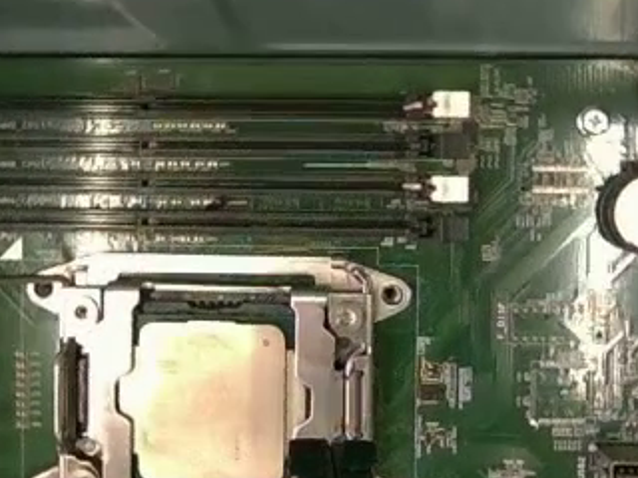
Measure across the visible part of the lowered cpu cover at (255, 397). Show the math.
Physical span ≈ 8.3 cm
Edges: (54, 393), (371, 400)
Span in the image = √((371 - 54)² + (400 - 393)²) = 317 px
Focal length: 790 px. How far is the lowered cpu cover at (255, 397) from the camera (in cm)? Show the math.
Distance = focal length × physical span / span in the image = 790 × 8.3 / 317 = 20.7 cm
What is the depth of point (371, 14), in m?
0.162
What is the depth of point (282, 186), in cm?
21.0
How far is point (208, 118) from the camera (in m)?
0.211
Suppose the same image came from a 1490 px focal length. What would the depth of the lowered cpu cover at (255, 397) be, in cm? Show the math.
Distance = focal length × physical span / span in the image = 1490 × 8.3 / 317 = 39.0 cm
